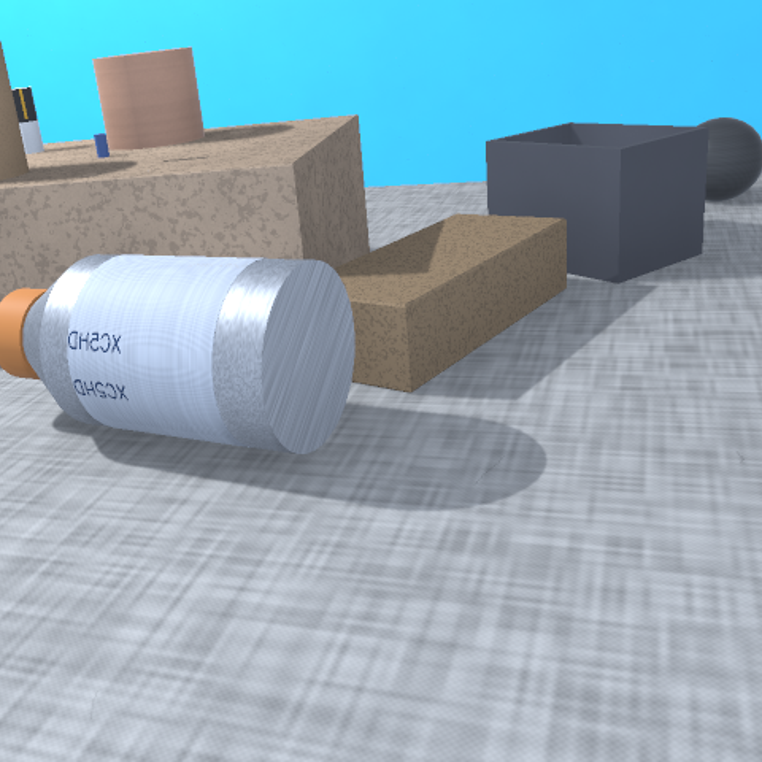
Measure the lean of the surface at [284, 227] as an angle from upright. 0°
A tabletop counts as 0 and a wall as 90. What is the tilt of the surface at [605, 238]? 90°
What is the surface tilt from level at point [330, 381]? 90°
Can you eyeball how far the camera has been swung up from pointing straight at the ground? 68°
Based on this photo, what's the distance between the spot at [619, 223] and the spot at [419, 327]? 12.6 cm
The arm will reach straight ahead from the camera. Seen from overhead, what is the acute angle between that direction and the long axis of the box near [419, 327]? 36°
